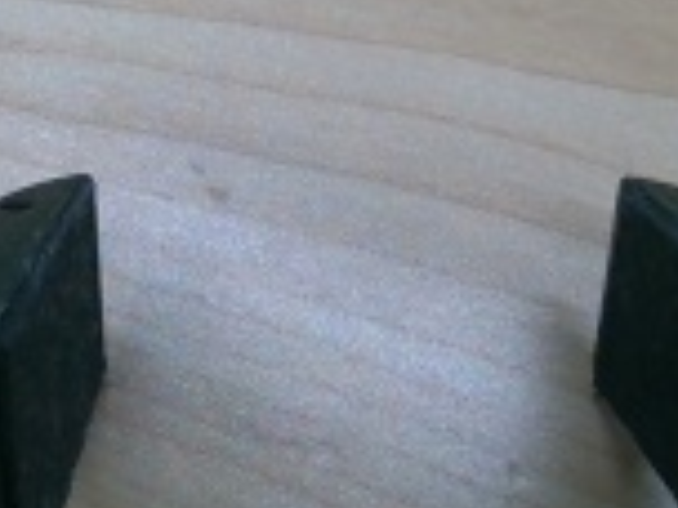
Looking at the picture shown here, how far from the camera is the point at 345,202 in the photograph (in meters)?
0.121

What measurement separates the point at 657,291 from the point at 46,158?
0.075 meters

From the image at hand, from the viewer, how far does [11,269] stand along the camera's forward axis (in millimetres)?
75

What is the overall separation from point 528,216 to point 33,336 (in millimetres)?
68

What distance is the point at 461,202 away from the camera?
4.80 inches

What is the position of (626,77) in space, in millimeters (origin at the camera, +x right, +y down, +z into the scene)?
(38, -24, 132)

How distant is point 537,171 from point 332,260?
0.029m

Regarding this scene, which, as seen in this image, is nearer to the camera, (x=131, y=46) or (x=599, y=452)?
(x=599, y=452)

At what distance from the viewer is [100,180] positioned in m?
0.120

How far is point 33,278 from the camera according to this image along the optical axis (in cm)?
7.5

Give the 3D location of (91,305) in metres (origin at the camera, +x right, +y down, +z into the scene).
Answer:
(-0.025, 0.005, 0.096)

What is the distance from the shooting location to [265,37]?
5.16 inches

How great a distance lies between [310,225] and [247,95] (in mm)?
21

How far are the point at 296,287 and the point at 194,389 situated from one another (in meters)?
0.017

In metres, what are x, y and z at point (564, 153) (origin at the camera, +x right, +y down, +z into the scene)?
(0.029, -0.013, 0.126)

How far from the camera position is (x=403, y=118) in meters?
0.127

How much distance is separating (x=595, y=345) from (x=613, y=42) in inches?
1.76

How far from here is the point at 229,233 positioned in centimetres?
11.8

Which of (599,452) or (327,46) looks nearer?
(599,452)

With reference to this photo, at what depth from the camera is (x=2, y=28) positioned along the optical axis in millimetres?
129
